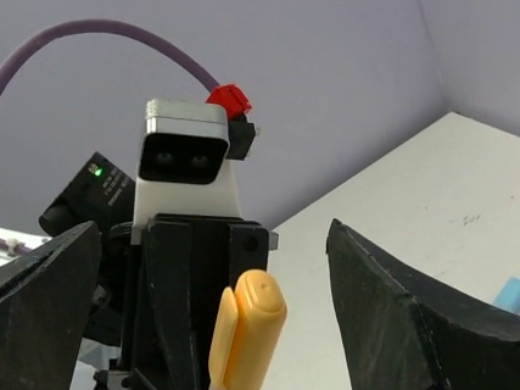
How long is it, the yellow cap at (252,310)? Give it in cm.

4.4 cm

I'd like to know the width of the yellow cap at (252,310). Give it in cm.

2.1 cm

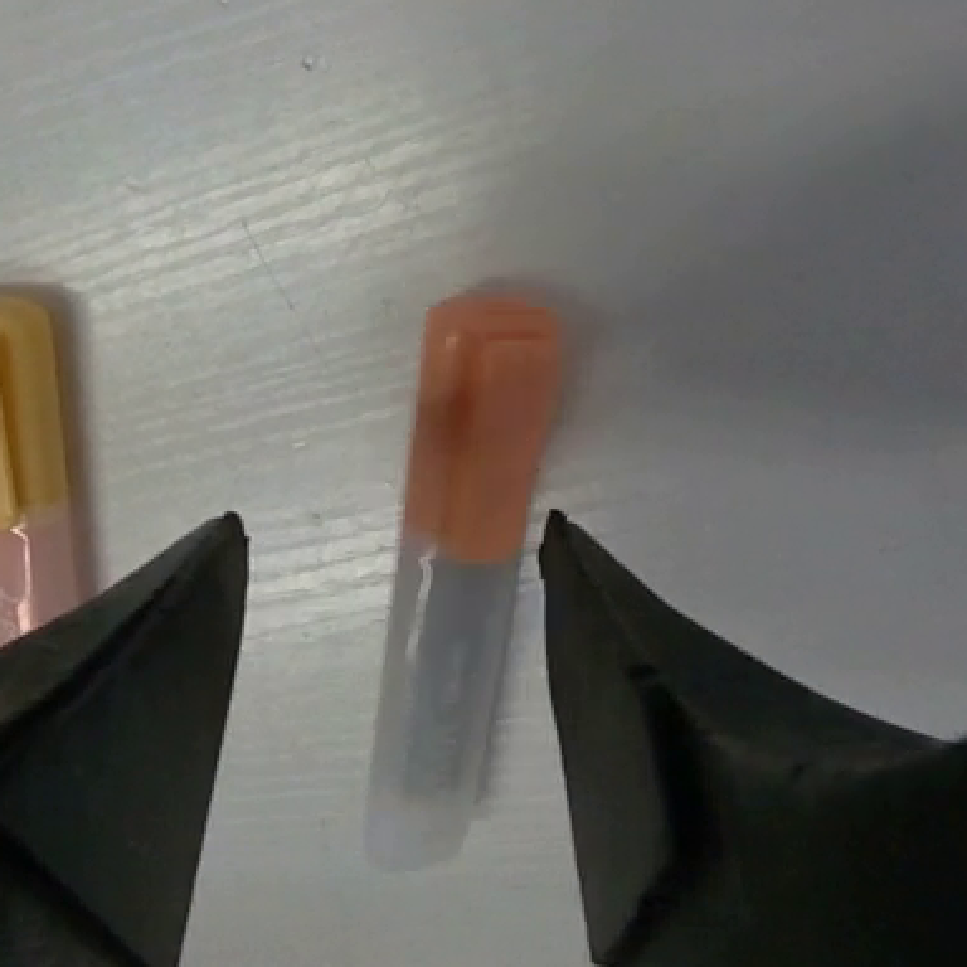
How long is it, the orange cap at (492,351)? Give it in cm.

4.9 cm

I'd like to know the width of the orange cap at (492,351). Give it in cm.

2.3 cm

